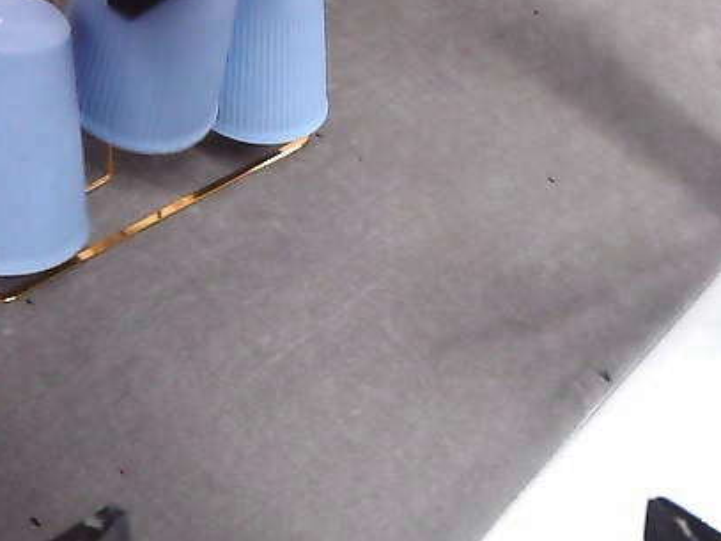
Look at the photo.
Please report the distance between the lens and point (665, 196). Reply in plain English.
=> It's roughly 59.0 cm from the lens.
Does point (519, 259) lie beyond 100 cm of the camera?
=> Nope.
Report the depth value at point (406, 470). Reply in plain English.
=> Maybe 41.7 cm.
